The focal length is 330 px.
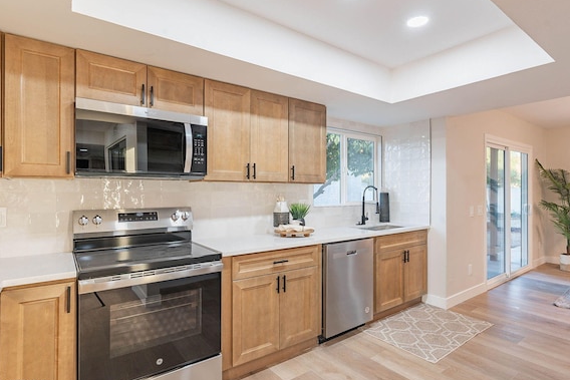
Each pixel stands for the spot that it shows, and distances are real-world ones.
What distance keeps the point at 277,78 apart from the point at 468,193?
9.55 feet

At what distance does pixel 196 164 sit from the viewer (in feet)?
7.74

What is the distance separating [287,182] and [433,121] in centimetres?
201

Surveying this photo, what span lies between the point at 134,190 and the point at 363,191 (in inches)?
106

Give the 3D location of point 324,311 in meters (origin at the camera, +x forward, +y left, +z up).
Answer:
(2.79, -0.34, -1.04)

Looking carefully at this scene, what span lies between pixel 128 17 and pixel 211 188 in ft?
4.57

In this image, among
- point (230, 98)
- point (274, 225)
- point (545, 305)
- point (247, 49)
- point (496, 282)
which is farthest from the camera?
point (496, 282)

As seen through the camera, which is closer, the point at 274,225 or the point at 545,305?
the point at 274,225

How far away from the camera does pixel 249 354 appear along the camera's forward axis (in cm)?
234

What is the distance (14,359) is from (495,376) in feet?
9.73

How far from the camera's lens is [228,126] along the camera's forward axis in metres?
2.58

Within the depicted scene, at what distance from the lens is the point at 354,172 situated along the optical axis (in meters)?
4.04

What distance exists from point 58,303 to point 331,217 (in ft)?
8.69

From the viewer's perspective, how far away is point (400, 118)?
12.5ft

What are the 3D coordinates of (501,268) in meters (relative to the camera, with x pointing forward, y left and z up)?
(4.75, -3.23, -1.17)

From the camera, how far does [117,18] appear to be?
1.74 m

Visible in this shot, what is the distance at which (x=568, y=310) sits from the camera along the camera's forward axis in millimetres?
3556

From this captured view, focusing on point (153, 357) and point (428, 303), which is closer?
point (153, 357)

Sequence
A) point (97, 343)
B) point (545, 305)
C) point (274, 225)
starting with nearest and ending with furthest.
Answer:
point (97, 343) < point (274, 225) < point (545, 305)

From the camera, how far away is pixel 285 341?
2531 mm

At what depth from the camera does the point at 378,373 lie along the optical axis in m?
2.38

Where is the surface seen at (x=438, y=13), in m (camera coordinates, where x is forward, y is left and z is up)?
(2.14, -1.02, 1.17)
